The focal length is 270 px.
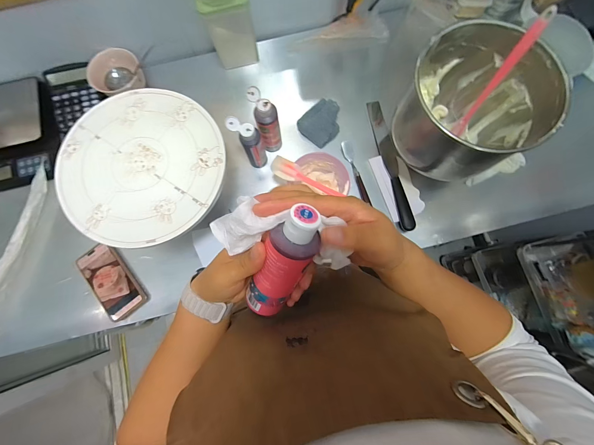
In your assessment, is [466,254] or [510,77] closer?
[510,77]

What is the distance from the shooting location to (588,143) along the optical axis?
786mm

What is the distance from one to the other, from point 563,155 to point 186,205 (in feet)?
3.775

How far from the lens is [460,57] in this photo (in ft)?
1.652

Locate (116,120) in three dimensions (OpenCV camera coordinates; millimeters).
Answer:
(-327, -184, 486)

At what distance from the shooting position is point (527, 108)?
48.3cm

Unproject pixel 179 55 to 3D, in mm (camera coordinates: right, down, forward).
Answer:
(-297, -422, 676)

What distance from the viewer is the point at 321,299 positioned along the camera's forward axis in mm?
303

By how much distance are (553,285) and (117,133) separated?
1.164m

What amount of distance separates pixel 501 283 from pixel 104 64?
56.40 inches

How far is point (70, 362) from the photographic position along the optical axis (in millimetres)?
1132

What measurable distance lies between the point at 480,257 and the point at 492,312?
0.935 metres

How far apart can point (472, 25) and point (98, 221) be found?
0.702 meters

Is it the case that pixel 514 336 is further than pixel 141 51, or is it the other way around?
pixel 141 51

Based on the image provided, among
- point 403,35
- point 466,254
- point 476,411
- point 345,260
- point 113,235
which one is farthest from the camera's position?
point 466,254

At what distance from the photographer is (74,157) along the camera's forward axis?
470 mm

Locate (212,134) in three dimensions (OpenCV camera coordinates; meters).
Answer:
(-0.150, -0.155, 0.474)

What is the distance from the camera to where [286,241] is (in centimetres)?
21.9

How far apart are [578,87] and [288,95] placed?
2.609 feet

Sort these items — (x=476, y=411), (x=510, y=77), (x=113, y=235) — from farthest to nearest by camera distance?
(x=510, y=77) → (x=113, y=235) → (x=476, y=411)

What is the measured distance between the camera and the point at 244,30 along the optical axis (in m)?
0.588

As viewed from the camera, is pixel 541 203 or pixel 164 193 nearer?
pixel 164 193

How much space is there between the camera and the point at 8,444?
92.3 centimetres
